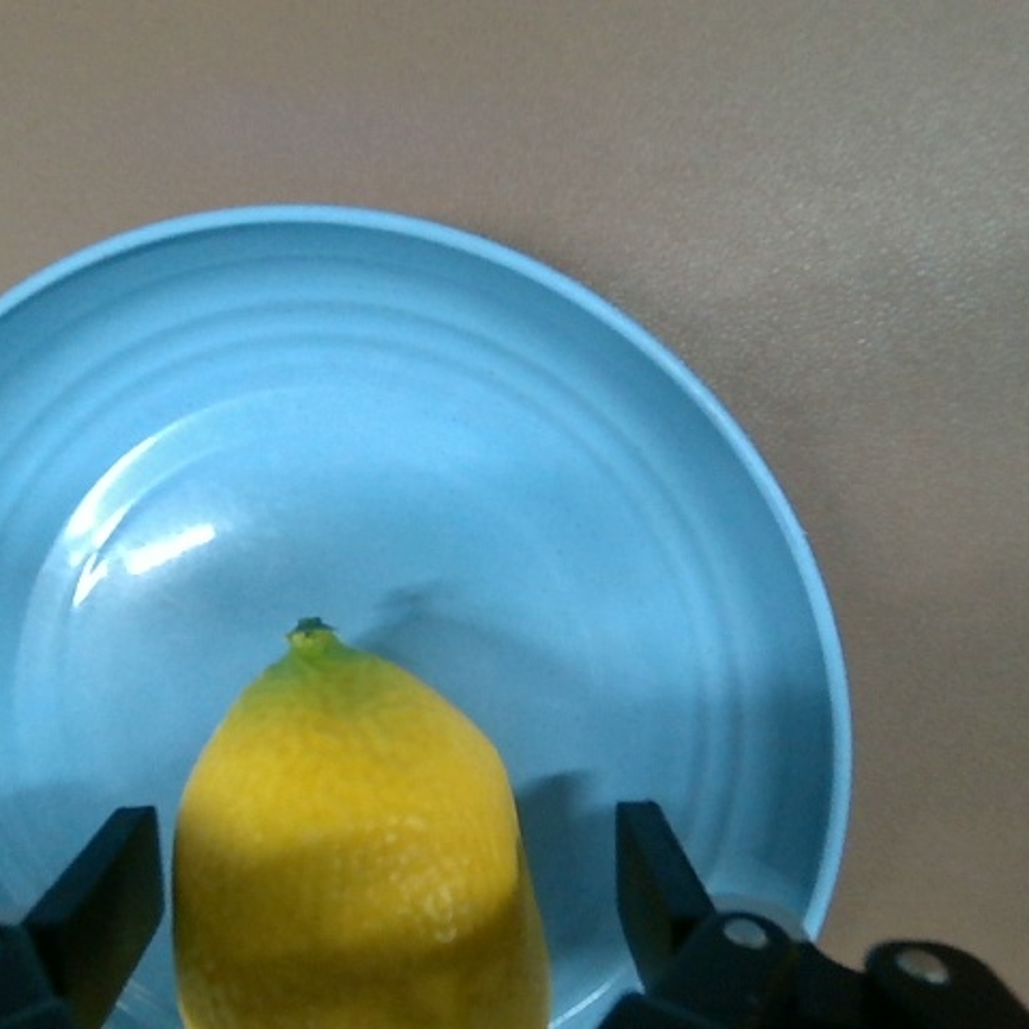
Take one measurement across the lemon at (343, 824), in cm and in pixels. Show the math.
Real span ≈ 5.5 cm
Edge pixels: (176, 824), (517, 824)
Apparent span = 517 - 176 = 341 px
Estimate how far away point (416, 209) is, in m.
0.17
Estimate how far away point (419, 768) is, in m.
0.13
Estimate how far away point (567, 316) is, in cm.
14.0
